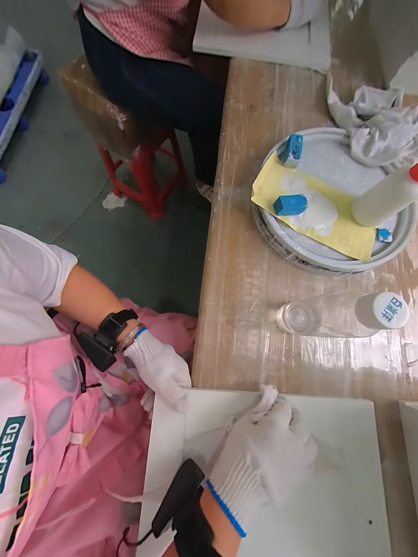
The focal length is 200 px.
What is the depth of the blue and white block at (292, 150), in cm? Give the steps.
Edges: (296, 133), (290, 167)
Real size ≈ 6.7 cm
Size in the image = √((296 − 290)² + (167 − 133)²) = 35 px
Depth = focal length × real size ÷ size in the image = 200 × 6.7 ÷ 35 = 38.3 cm
